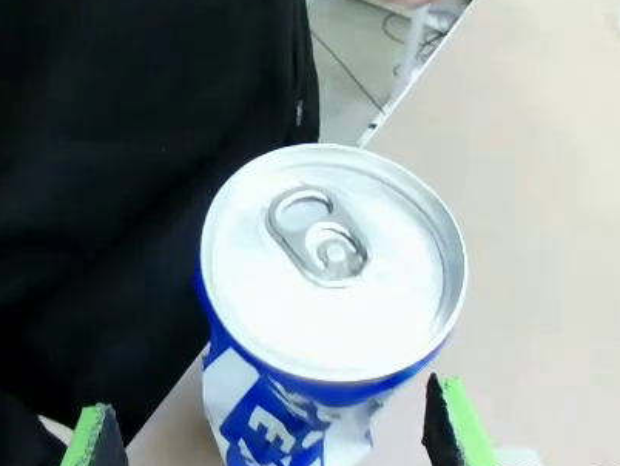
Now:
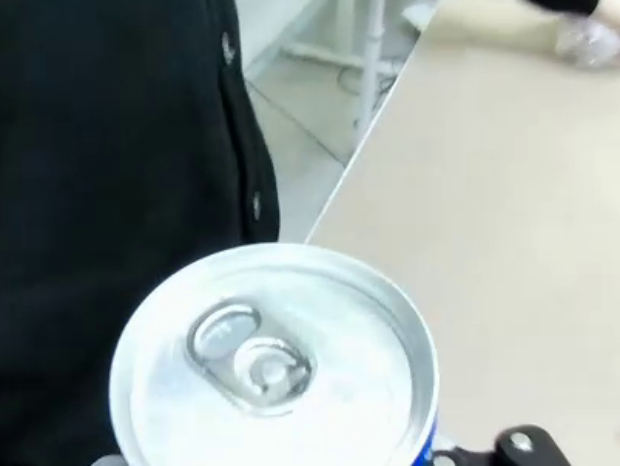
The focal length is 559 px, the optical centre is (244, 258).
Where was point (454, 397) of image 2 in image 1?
[485, 330]
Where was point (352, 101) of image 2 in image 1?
[395, 48]
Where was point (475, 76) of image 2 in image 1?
[535, 30]
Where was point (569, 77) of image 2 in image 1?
out of view
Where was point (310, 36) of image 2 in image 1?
out of view
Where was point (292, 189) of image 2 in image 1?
[322, 125]
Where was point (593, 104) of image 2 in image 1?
out of view
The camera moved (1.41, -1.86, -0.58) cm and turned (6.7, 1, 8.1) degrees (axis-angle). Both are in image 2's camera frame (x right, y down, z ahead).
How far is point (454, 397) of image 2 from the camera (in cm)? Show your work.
In image 1: (485, 330)
Lens distortion: too large to triangulate
Depth by eye: about 23.7 cm
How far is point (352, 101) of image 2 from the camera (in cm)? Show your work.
In image 1: (395, 48)
Lens distortion: too large to triangulate
Depth by eye: about 182.3 cm
